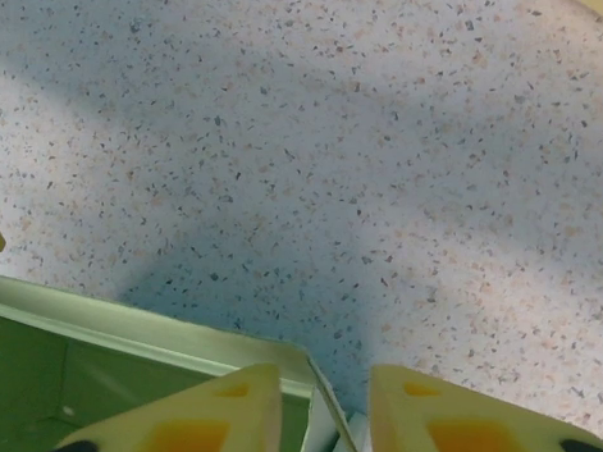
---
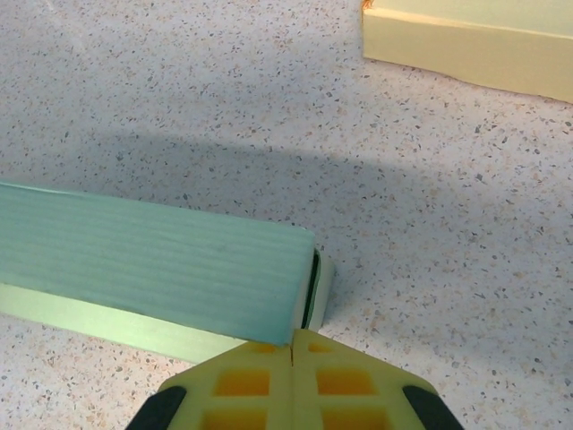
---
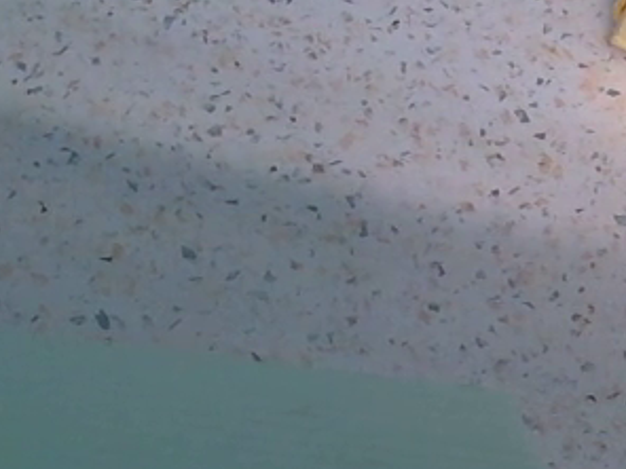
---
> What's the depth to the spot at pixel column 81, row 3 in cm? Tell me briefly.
The spot at pixel column 81, row 3 sits about 24.6 cm away.
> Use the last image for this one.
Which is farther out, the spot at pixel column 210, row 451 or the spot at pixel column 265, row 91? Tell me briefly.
The spot at pixel column 265, row 91 is more distant.
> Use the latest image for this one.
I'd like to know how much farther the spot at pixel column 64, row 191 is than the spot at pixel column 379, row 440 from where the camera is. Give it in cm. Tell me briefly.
Roughly 13.3 cm.
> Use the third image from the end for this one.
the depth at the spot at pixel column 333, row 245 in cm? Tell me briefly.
Maybe 22.3 cm.
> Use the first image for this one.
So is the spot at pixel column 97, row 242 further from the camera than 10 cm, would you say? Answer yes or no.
yes
